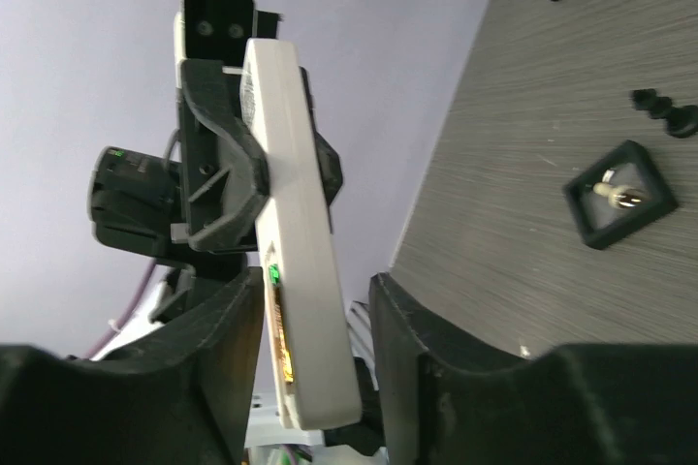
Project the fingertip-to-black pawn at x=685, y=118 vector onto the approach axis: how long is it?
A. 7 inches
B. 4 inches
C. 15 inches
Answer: A. 7 inches
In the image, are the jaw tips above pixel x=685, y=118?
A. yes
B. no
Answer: B. no
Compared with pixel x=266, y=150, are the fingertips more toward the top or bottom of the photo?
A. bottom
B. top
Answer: A. bottom
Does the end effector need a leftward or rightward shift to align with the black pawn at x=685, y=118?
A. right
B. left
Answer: A. right
